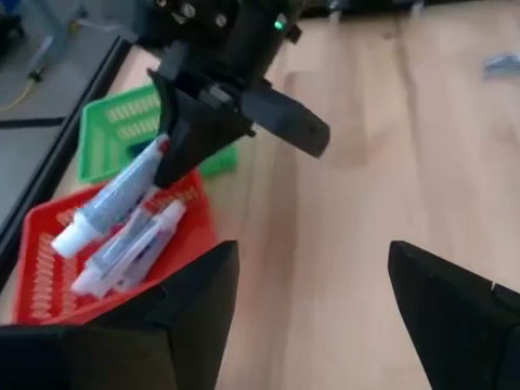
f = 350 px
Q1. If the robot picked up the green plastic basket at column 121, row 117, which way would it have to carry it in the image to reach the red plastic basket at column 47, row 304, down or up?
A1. Down.

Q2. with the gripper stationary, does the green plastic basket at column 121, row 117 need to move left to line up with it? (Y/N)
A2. N.

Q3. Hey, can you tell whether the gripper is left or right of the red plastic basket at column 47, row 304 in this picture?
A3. Right.

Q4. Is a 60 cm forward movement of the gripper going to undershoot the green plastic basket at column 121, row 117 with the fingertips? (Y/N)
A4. N.

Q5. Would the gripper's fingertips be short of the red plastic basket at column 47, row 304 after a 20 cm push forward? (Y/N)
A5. N.

